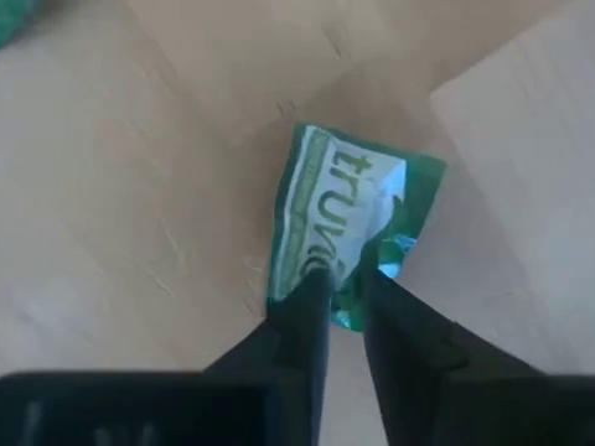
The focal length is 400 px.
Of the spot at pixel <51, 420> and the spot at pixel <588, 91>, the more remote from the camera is the spot at pixel <588, 91>.
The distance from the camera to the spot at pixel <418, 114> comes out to 8.9 cm.
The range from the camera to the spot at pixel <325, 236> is 9.0 cm.
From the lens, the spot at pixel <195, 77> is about 9.0 cm away.
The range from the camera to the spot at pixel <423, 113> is 8.8 cm.
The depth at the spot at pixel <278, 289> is 9.9 cm.
